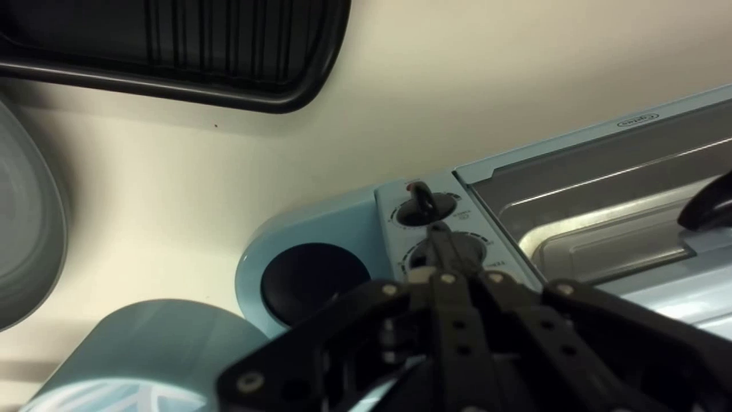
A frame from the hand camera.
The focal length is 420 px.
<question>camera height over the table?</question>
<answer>It's 33.3 cm up.</answer>
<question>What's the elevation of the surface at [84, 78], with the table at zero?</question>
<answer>It's 2.2 cm up.</answer>
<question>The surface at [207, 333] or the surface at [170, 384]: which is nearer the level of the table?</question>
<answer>The surface at [207, 333] is lower.</answer>
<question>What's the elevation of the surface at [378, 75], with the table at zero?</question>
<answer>It's 0.0 cm up.</answer>
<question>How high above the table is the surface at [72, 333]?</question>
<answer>It's 0.0 cm up.</answer>
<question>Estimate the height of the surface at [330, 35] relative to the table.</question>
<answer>Its height is 2.0 cm.</answer>
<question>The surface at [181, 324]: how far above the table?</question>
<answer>It's 17.1 cm up.</answer>
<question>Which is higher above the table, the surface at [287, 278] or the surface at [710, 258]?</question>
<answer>The surface at [710, 258] is higher.</answer>
